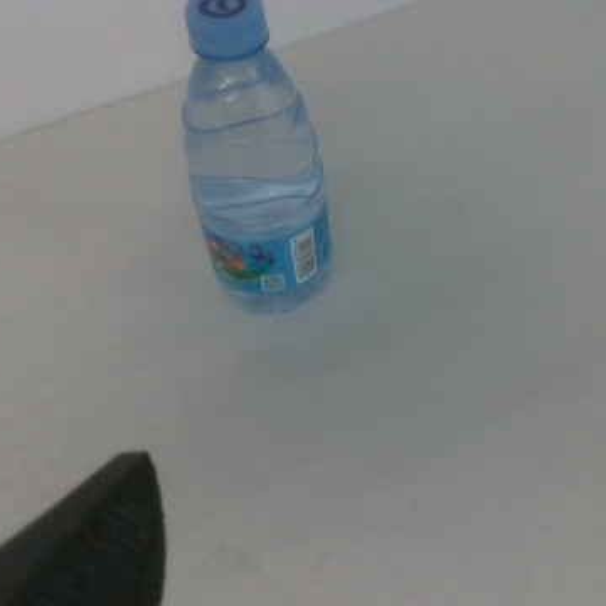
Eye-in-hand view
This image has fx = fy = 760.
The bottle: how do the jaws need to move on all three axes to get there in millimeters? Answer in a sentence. The fingertips need to go 54 millimeters to the left, 7 millimeters up and 235 millimeters forward.
